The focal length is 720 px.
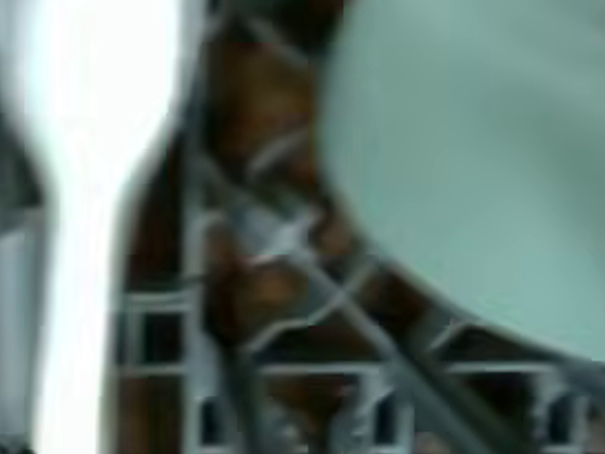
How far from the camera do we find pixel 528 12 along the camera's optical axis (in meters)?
0.13

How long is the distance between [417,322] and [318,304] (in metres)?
0.03

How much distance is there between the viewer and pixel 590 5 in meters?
0.13

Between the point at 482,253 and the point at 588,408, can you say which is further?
the point at 588,408

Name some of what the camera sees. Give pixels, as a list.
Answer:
- white spoon [89, 120]

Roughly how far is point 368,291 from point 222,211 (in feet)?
0.16

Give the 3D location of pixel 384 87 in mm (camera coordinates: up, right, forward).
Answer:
(25, 14, 135)

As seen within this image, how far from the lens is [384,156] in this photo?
0.14m

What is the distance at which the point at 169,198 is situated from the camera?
0.669ft

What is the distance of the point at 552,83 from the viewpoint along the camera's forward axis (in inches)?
4.94

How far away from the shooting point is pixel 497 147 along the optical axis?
0.422 feet

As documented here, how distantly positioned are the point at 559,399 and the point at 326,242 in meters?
0.09

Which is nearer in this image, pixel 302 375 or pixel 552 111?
pixel 552 111

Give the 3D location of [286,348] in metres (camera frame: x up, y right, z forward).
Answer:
(-0.036, -0.005, 0.217)

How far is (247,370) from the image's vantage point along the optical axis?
0.693ft

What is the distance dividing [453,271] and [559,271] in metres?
0.02

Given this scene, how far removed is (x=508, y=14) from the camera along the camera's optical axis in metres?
0.13

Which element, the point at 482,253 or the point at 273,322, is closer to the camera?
the point at 482,253
